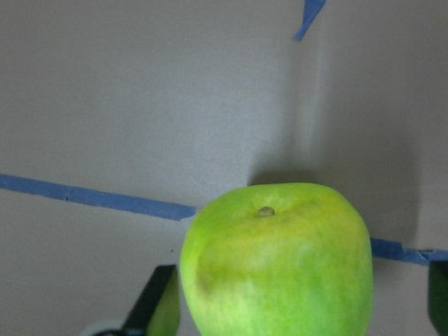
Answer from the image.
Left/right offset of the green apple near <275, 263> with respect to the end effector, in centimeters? Left 1.0 cm
